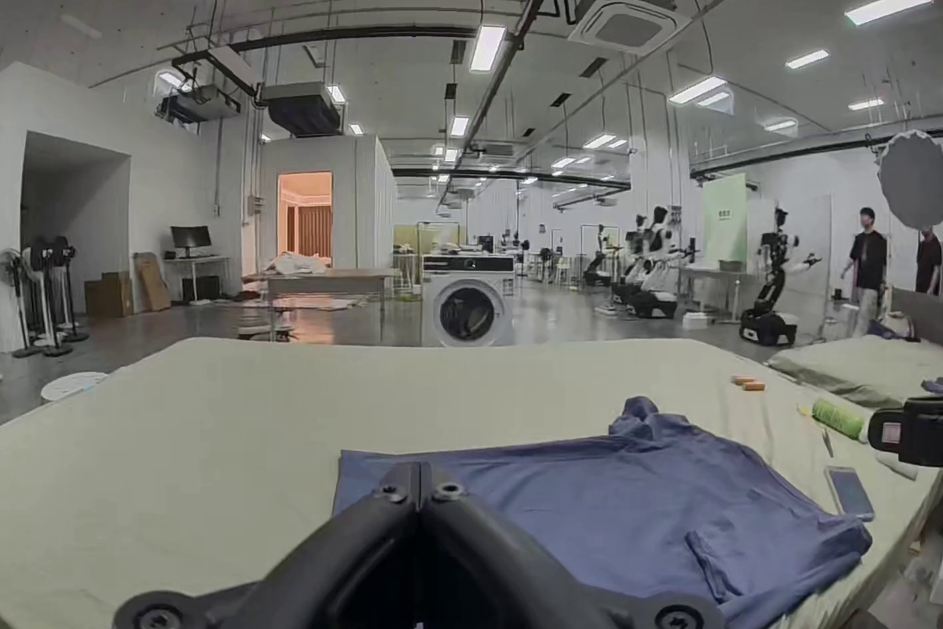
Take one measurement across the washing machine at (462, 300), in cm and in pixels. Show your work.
Actual span ≈ 59.4 cm
Opposite edges: (422, 300), (513, 300)
Span in the image = 513 − 422 = 91 px
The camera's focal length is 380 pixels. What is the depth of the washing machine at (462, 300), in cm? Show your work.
Distance = focal length × actual span ÷ span in the image = 380 × 59.4 ÷ 91 = 248.0 cm
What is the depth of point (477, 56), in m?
4.267
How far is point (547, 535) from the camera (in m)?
0.389
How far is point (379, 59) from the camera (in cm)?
754.0
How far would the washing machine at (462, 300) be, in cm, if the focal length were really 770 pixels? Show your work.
Distance = focal length × actual span ÷ span in the image = 770 × 59.4 ÷ 91 = 502.6 cm
